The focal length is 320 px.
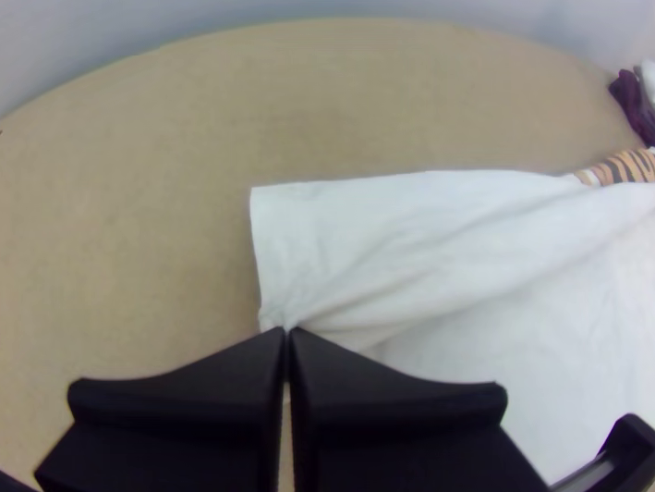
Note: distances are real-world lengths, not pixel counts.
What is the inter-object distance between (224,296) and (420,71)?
10.09 inches

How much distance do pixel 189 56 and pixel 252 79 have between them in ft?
0.244

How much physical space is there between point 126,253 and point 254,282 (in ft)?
0.272

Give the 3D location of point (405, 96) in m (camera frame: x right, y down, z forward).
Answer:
(0.067, -0.123, 0.240)

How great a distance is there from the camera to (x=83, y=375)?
0.443 ft

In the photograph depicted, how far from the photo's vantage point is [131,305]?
0.155 meters

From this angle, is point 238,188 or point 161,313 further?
point 238,188

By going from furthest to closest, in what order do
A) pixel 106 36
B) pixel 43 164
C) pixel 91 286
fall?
pixel 106 36
pixel 43 164
pixel 91 286

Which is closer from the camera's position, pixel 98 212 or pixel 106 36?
pixel 98 212

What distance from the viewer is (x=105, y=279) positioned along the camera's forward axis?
0.518 feet

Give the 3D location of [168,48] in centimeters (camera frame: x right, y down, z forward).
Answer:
(-14.7, -19.5, 23.9)

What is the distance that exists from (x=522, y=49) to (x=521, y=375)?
424 millimetres

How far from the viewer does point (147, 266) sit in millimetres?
165

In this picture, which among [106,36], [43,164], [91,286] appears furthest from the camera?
[106,36]

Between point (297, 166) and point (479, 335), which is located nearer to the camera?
point (479, 335)

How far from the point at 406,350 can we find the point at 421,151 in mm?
139

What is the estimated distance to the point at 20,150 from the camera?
182mm

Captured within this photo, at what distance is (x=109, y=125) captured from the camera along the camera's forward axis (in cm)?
19.8

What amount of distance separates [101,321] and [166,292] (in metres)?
0.047

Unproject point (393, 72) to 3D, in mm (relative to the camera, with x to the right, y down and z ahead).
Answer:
(63, -153, 251)

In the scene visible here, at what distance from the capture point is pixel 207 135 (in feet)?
0.665

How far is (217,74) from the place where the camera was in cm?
22.7

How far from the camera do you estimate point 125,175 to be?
0.184 metres
